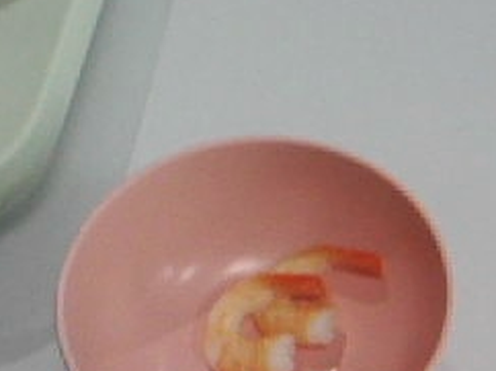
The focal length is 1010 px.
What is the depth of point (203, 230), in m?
0.388
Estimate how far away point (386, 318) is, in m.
0.379
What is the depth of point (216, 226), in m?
0.390
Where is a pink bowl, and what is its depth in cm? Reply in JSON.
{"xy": [212, 216], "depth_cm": 38.8}
